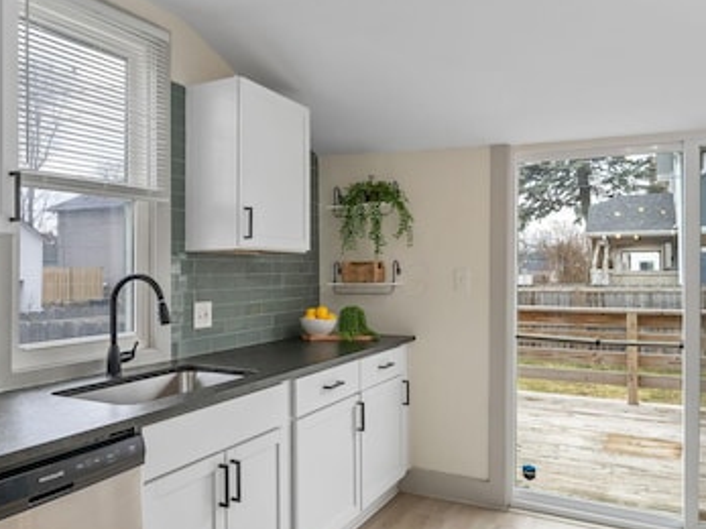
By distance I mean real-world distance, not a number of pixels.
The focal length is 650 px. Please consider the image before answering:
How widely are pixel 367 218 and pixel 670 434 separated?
196 centimetres

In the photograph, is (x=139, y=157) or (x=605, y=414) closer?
(x=139, y=157)

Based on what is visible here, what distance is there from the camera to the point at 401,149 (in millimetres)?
3807

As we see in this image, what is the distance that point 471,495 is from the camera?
3.64 meters

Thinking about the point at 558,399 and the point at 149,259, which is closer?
the point at 149,259

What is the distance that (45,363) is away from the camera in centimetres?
217

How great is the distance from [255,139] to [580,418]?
7.66ft

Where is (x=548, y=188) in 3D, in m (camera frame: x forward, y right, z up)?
(3.69, 1.06, 0.42)

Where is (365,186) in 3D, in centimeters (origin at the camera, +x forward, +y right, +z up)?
(379, 6, 45)

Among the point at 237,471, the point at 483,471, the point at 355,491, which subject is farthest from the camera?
the point at 483,471

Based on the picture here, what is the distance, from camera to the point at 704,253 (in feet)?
10.9

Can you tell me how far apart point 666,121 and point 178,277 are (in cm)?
240

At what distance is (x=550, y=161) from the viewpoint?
3695 millimetres

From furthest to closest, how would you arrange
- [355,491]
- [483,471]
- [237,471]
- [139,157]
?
[483,471], [355,491], [139,157], [237,471]

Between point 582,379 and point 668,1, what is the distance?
1.95 m

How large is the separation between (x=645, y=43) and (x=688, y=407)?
176 cm

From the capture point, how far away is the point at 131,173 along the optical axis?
102 inches

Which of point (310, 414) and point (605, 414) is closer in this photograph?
point (310, 414)

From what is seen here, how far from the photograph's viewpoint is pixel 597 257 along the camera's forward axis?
3.57m

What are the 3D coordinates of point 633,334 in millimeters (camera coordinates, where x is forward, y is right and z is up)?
(3518, 1449, -368)

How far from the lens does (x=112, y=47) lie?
2492 mm

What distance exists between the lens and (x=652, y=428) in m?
3.56

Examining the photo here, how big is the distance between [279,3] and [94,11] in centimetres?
73
